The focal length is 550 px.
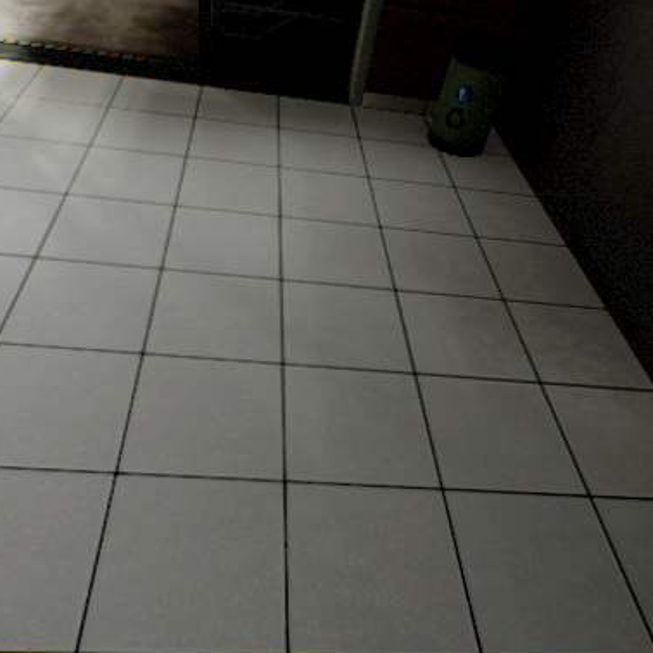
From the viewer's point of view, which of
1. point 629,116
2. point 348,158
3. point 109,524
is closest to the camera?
point 109,524

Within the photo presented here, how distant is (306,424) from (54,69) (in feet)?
10.2

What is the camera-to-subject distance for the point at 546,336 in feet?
7.91

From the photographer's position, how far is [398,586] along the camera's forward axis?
146 centimetres

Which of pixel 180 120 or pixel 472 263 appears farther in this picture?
pixel 180 120

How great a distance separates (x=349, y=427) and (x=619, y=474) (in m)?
0.93

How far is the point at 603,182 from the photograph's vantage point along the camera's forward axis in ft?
9.70

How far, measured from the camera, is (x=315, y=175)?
123 inches

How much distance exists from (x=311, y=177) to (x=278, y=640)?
2.41m

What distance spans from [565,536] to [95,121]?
309 cm

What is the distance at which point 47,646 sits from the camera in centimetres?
119

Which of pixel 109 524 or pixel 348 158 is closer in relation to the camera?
pixel 109 524

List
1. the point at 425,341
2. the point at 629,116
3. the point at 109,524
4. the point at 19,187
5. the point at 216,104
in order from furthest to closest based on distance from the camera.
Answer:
the point at 216,104 > the point at 629,116 > the point at 19,187 > the point at 425,341 > the point at 109,524

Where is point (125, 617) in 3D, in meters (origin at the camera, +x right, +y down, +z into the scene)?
(-0.50, 0.72, 1.27)

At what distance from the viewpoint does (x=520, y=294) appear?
261 centimetres

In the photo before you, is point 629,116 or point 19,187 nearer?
point 19,187

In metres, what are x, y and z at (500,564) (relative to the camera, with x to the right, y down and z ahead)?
(0.50, 0.69, 1.57)

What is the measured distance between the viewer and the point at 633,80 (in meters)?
2.85

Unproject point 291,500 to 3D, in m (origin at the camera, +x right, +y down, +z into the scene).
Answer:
(-0.11, 0.52, 1.60)

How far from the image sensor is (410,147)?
11.8 ft

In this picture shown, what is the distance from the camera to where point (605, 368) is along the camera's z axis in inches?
91.2

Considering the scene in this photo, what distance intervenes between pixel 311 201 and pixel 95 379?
154cm

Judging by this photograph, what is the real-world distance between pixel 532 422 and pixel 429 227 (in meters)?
1.26
